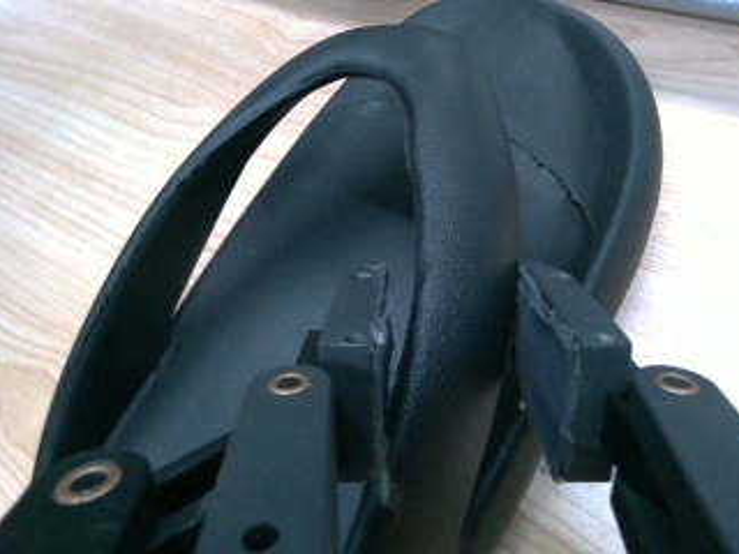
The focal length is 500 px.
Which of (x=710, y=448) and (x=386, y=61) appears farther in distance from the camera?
(x=386, y=61)

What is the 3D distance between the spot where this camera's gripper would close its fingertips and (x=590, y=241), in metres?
0.04

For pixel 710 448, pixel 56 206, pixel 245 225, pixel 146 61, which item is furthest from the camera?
pixel 146 61

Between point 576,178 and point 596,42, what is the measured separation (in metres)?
0.06

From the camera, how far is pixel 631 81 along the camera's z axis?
0.15 metres

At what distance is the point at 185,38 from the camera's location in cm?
25.6

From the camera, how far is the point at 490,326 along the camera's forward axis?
3.44 inches

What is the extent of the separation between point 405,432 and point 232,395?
88 mm

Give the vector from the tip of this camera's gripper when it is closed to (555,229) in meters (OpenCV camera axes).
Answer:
(0.032, -0.019, 0.020)

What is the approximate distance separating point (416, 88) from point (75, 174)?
0.18m

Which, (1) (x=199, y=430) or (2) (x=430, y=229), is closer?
(2) (x=430, y=229)

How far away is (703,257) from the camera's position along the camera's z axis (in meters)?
0.14

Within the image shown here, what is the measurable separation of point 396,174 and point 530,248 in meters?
0.06

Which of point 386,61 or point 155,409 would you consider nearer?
point 386,61

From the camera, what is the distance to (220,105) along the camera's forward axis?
0.739 ft

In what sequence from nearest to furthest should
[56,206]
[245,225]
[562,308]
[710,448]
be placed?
1. [710,448]
2. [562,308]
3. [245,225]
4. [56,206]

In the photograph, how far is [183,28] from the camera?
0.26 m

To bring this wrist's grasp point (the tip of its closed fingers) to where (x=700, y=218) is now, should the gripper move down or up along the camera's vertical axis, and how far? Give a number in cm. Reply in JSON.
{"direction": "up", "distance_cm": 2.4}

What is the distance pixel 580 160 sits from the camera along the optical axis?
14.3cm

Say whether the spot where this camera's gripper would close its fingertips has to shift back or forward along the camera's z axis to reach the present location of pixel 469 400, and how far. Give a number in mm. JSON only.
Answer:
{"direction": "back", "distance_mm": 27}

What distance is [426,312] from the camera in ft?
0.28

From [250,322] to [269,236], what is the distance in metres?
0.03

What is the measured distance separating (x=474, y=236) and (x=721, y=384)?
0.08 metres

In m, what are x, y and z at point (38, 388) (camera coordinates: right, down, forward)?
(-0.113, 0.039, 0.182)

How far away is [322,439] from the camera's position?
61 millimetres

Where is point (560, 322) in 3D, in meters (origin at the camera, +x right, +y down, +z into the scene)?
(0.029, 0.007, 0.073)

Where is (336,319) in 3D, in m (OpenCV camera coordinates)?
(-0.005, 0.007, 0.080)
